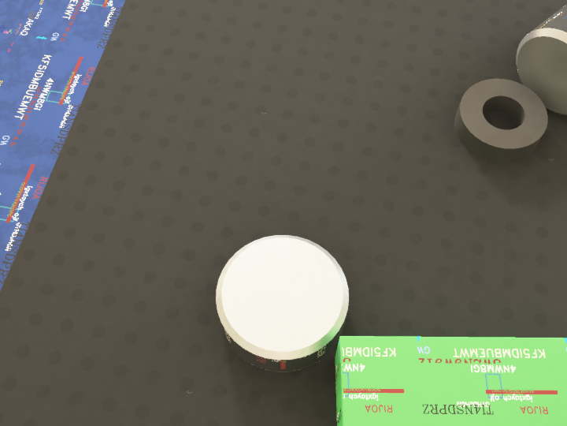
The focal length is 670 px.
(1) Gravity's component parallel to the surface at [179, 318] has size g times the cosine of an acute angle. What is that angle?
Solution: Approx. 90 deg.
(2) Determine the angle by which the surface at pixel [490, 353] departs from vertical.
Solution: Approx. 90 deg.
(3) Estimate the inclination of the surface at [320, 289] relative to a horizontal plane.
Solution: Approx. 0 deg.
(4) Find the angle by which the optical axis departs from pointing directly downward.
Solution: Approx. 29 deg.
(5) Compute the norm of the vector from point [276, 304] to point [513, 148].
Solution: Approx. 22 cm.
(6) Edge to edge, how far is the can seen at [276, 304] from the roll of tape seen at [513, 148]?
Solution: Approx. 15 cm.
